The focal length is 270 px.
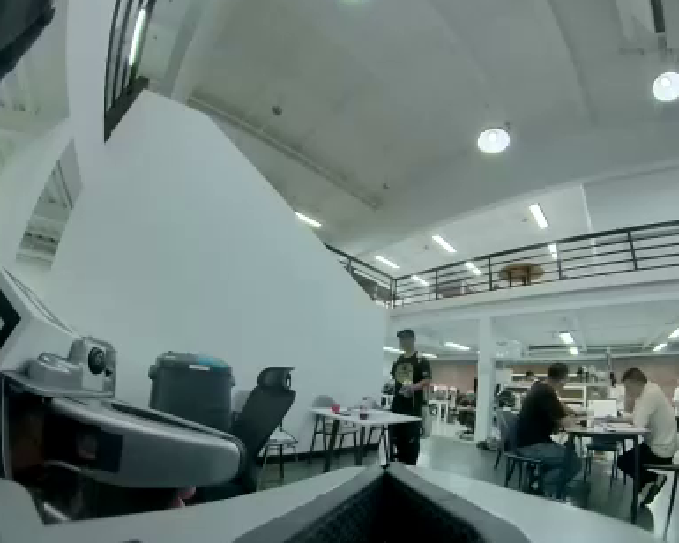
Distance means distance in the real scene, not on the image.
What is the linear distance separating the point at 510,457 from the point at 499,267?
4.075 meters

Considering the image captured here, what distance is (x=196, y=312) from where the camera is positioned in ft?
7.196

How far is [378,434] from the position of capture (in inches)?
122.54

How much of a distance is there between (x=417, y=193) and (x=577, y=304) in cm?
445.7

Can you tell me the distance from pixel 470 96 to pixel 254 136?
4270 mm

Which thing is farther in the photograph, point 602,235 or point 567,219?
point 567,219

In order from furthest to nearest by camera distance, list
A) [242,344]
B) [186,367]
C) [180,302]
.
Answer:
1. [242,344]
2. [180,302]
3. [186,367]

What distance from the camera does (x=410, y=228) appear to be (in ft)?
22.027

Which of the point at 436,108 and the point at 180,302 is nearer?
the point at 180,302

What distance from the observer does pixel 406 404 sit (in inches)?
97.91

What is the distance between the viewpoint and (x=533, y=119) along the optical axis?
3.948 meters

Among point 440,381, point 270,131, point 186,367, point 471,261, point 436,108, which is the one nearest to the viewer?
point 186,367

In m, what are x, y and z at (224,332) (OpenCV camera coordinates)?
(-1.050, 0.513, 2.330)

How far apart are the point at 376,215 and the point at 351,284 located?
14.112 feet

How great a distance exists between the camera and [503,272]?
15.224ft

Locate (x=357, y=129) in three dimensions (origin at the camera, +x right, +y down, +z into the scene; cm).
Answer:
(29.0, -292.8, 540.7)

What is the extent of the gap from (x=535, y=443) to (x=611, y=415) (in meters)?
0.809

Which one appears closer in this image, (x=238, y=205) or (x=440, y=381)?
(x=238, y=205)

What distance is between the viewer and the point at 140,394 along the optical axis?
5.541 ft

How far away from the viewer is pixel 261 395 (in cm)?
149.4

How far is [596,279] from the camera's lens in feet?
9.583

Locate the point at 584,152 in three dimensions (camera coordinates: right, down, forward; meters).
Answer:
(4.249, -2.473, 3.630)

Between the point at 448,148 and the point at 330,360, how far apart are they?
15.925 ft
